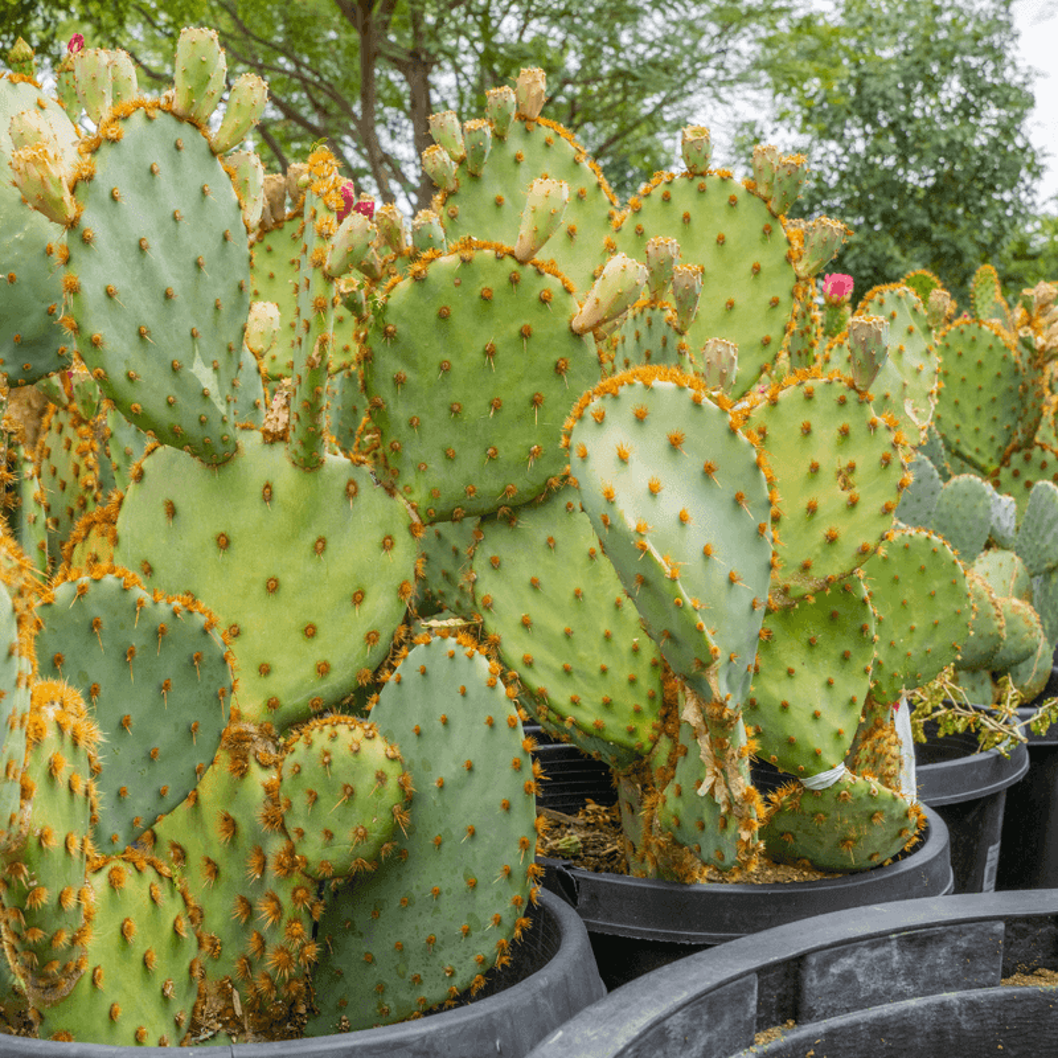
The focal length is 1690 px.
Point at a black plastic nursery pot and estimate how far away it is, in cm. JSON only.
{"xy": [705, 910], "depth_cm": 139.8}
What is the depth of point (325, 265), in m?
1.266
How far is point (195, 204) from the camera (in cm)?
131.2
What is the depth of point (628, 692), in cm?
143.0
